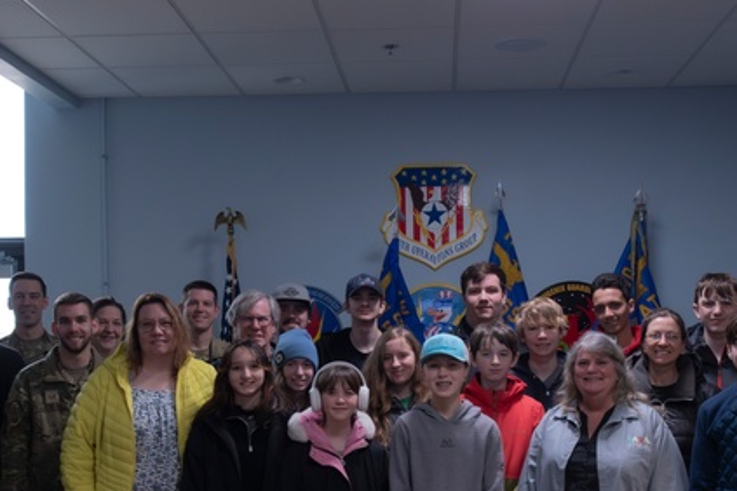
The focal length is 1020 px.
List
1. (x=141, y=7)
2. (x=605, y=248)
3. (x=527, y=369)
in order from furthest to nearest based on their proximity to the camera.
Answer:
1. (x=605, y=248)
2. (x=141, y=7)
3. (x=527, y=369)

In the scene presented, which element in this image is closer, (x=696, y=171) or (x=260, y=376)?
(x=260, y=376)

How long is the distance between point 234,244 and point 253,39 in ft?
5.14

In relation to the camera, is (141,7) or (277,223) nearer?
(141,7)

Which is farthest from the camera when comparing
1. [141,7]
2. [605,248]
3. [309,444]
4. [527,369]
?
[605,248]

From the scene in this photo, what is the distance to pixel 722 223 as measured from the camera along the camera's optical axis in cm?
637

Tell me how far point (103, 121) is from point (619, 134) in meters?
3.29

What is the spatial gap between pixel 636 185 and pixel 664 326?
285 centimetres

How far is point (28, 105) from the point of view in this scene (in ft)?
22.3

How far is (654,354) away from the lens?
12.3ft

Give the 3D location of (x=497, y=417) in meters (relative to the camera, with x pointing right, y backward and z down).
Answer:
(0.48, -3.72, 0.64)

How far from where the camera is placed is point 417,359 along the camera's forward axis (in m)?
3.69

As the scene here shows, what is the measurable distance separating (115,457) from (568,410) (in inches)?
62.0

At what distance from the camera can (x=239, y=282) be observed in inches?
257

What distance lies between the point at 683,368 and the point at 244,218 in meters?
3.52

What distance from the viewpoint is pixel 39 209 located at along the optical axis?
6672mm

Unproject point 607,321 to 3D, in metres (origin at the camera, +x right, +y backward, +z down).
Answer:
(0.98, -4.16, 0.32)

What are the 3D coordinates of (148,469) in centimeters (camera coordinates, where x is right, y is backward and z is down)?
(-76, -348, 78)

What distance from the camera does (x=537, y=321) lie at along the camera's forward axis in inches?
153

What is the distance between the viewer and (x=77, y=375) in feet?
13.1

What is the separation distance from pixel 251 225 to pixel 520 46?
6.91ft

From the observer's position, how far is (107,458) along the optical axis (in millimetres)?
3495
